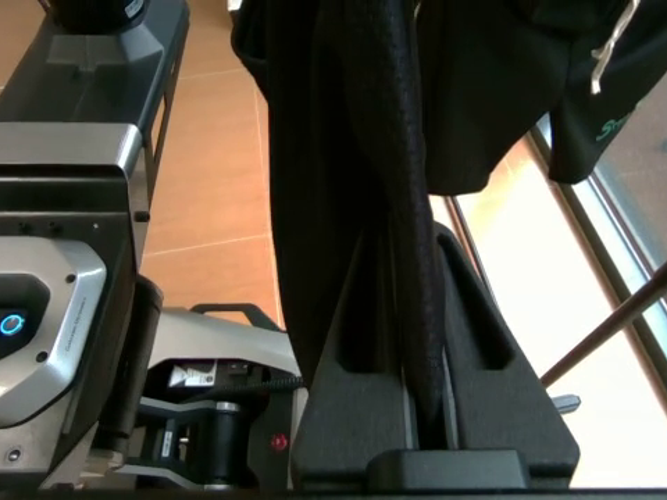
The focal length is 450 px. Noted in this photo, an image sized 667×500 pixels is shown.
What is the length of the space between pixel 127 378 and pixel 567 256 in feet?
4.054

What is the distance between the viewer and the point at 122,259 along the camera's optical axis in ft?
1.276

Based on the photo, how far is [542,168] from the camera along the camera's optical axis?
1.457 m

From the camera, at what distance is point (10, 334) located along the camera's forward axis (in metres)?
0.349

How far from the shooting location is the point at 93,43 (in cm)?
46.6

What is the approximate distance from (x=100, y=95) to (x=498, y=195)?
4.068ft

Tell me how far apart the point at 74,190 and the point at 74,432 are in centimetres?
19.9

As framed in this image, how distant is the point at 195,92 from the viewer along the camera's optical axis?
1.736m

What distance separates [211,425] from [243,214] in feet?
2.270

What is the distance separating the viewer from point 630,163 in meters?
1.290

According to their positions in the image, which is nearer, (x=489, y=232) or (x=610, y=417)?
(x=610, y=417)

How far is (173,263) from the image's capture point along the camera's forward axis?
4.447ft

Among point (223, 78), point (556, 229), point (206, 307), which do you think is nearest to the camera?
point (206, 307)

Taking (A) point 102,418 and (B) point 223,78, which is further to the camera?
(B) point 223,78

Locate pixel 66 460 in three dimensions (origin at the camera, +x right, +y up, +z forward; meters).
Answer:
(-0.181, -0.143, 0.319)

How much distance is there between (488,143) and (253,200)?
0.957m

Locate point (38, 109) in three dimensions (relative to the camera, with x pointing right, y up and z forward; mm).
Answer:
(-272, 131, 436)

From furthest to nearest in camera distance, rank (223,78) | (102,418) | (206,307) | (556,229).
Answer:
(223,78)
(556,229)
(206,307)
(102,418)

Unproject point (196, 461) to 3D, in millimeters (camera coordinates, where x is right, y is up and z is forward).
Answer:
(-261, -408, 883)

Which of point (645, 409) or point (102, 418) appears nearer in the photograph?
point (102, 418)

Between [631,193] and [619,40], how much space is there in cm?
93.8

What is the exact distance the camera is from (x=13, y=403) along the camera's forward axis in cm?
31.9

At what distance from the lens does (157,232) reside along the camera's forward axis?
4.655 ft
